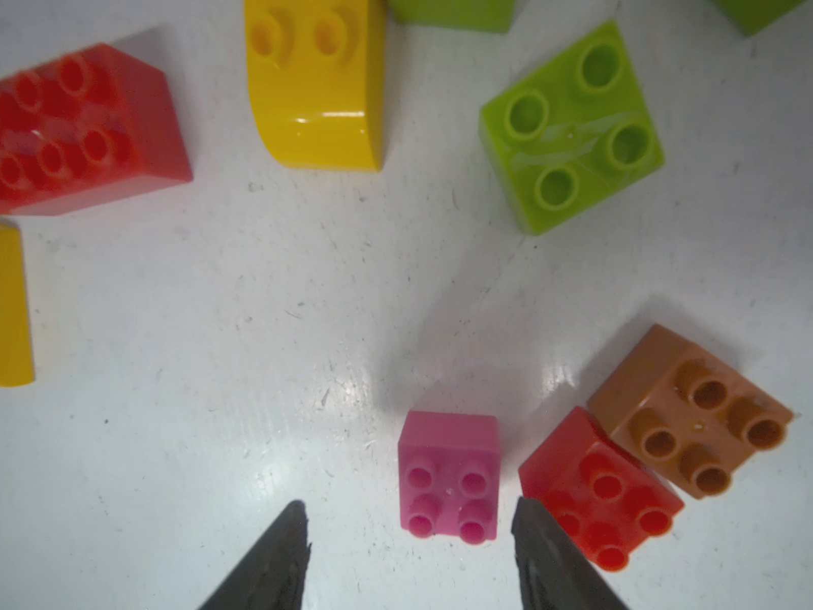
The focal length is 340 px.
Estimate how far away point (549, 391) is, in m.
0.112
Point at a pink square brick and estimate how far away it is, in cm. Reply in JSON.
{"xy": [450, 475], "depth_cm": 10.4}
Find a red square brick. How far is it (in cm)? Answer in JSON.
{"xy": [599, 507], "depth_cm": 10.0}
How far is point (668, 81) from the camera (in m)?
0.087
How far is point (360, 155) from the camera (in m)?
0.094
